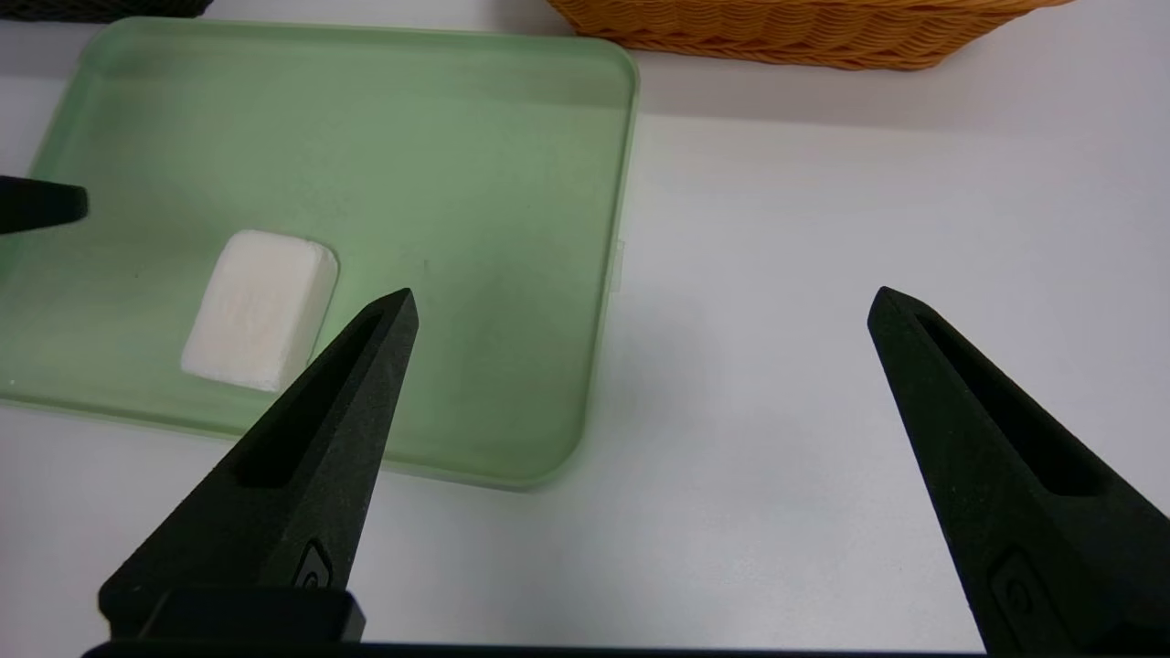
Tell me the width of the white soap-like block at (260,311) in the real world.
It's about 2.5 in across.
